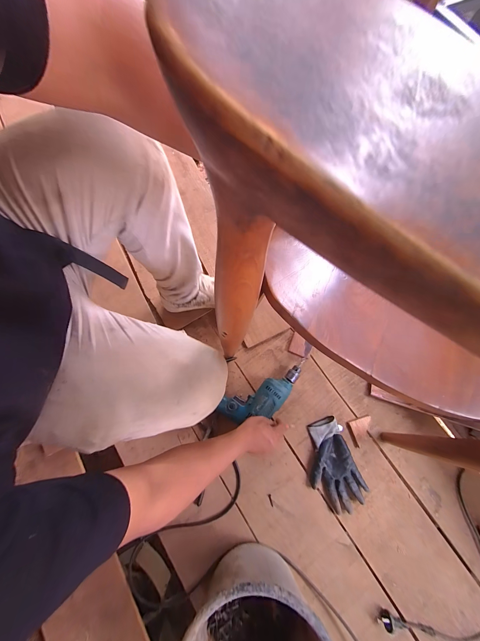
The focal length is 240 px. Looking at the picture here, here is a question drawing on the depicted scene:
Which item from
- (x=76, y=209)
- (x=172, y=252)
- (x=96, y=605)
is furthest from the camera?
(x=96, y=605)

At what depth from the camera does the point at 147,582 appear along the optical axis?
41.84 inches

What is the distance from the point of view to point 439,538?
601mm

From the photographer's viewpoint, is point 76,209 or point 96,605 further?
point 96,605

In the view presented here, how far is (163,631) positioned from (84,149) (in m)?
1.483

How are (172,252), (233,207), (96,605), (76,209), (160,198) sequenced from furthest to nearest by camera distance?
(96,605) > (172,252) > (160,198) > (76,209) > (233,207)

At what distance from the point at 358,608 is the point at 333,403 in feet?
1.535

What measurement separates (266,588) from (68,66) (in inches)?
27.45

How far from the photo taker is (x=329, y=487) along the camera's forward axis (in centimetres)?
60.6

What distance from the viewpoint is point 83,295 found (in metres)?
0.377

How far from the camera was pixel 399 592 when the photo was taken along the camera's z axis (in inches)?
22.27

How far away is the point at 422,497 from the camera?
0.618m

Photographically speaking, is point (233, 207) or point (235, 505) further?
point (235, 505)

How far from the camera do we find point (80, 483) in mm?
248

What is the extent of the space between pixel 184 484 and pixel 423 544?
2.217 ft

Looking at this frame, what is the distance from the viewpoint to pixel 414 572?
0.580 meters

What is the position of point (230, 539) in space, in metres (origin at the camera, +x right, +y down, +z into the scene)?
(-0.023, 0.528, 0.568)

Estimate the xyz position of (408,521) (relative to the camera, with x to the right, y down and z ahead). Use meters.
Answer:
(0.438, 0.519, 0.610)

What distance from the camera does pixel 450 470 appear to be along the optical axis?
24.83 inches

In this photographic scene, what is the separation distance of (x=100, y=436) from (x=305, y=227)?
0.354m

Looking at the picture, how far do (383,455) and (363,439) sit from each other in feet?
0.216

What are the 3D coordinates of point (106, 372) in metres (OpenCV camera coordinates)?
(-0.172, 0.067, 0.303)

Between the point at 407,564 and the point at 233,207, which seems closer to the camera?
the point at 233,207
